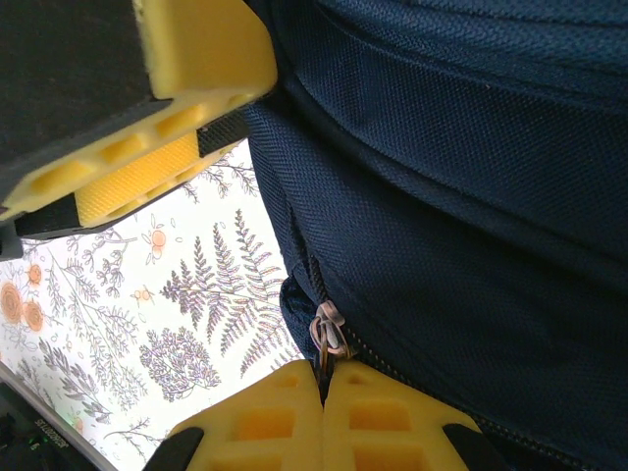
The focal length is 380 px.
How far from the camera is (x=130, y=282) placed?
0.909 ft

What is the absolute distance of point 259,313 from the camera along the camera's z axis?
0.732 feet

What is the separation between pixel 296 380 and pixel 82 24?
74mm

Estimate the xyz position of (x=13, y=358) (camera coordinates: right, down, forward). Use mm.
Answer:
(-296, 120, 369)

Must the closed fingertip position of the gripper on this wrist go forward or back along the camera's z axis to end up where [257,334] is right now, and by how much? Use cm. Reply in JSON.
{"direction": "forward", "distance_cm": 13.1}

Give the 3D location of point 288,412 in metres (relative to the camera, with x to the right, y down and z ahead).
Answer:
(-0.005, 0.033, 0.070)

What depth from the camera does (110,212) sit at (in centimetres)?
11.0

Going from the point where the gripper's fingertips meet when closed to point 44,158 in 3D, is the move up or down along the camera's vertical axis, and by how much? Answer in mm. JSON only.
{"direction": "up", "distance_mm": 47}

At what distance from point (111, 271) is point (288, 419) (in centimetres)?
26.2

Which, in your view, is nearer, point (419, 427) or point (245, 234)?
point (419, 427)

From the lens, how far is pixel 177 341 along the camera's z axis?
0.257 metres

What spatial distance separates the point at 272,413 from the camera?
2.79 inches

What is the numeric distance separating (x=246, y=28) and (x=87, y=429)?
1.174ft

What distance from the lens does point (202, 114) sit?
7.8 centimetres

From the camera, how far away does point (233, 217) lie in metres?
0.228

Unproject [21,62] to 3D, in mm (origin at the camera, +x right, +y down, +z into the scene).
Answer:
(-42, -25, 54)

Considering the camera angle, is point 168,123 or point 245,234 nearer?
point 168,123

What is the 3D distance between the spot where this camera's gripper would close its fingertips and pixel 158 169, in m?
0.075

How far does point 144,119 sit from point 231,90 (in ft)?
0.064

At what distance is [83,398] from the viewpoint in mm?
316

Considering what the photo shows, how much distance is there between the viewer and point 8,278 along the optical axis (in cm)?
36.4

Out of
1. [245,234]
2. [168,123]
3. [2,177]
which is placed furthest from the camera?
[245,234]

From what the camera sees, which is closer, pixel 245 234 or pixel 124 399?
pixel 245 234

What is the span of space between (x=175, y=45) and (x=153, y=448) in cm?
30.1

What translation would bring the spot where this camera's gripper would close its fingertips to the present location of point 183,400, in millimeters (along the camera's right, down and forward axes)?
(-92, 77, 165)

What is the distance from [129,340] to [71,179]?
249mm

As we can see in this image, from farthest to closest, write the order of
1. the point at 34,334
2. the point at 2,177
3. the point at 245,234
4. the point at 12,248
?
1. the point at 34,334
2. the point at 245,234
3. the point at 12,248
4. the point at 2,177
